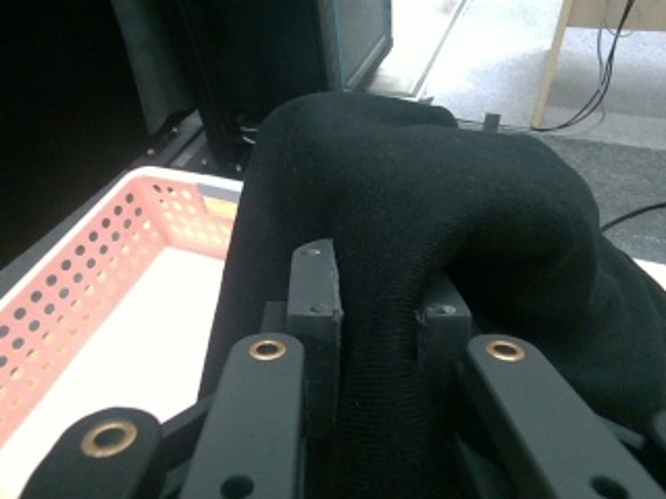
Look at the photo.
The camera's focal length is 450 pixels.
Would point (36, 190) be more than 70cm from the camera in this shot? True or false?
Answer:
True
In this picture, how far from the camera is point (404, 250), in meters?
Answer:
0.082m
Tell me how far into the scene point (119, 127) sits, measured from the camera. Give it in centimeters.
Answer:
119.1cm
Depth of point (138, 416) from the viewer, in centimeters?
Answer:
5.9cm
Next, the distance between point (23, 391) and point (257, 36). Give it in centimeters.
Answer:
126.6cm
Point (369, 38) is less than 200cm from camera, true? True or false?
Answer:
True
